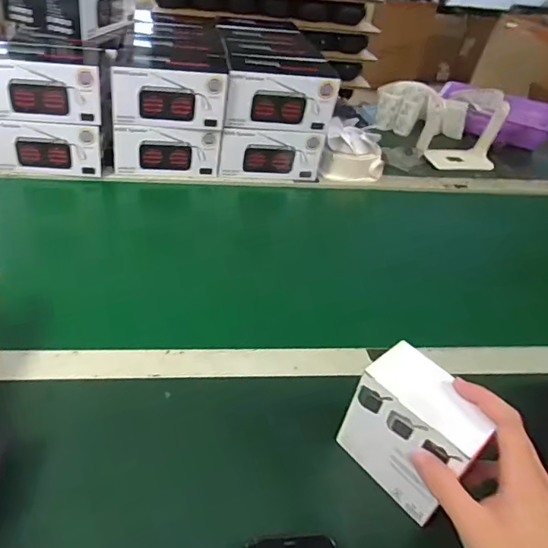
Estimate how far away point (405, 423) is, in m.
0.383
